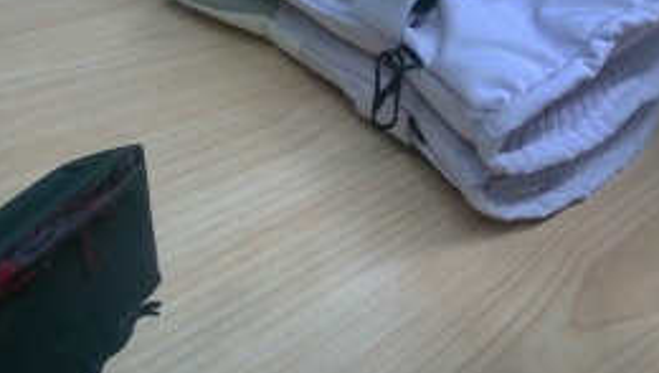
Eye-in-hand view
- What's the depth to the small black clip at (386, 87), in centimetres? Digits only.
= 17.8
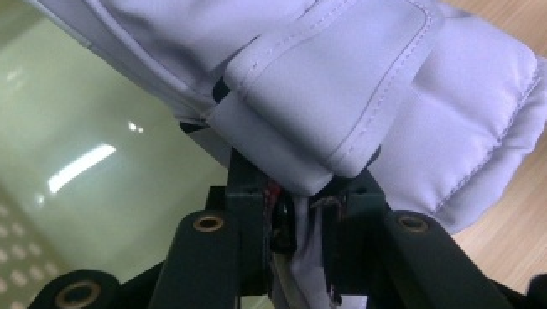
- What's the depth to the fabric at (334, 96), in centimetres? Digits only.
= 7.7
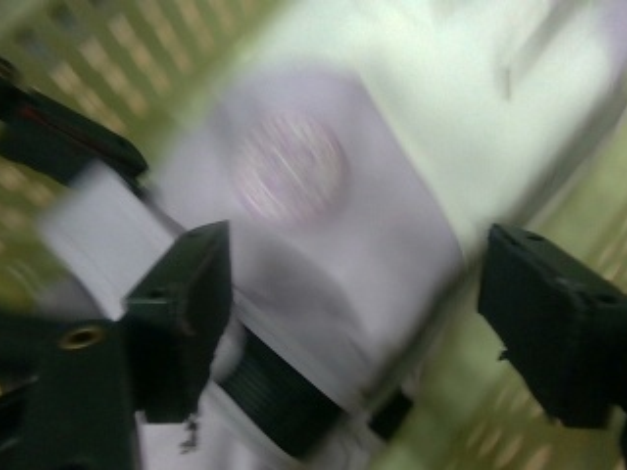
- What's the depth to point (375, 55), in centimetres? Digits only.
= 13.7
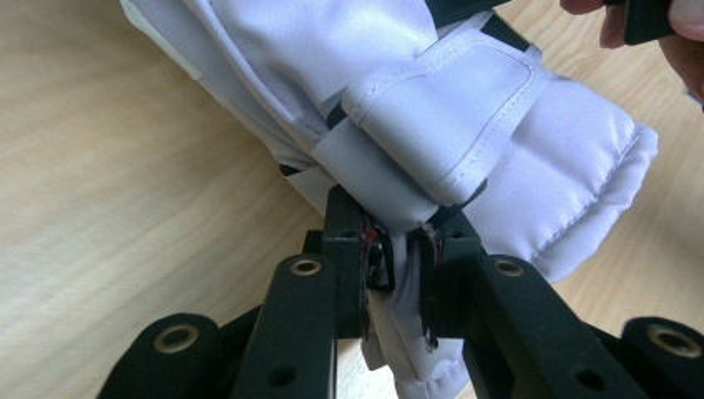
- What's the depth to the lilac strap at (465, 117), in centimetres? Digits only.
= 8.1
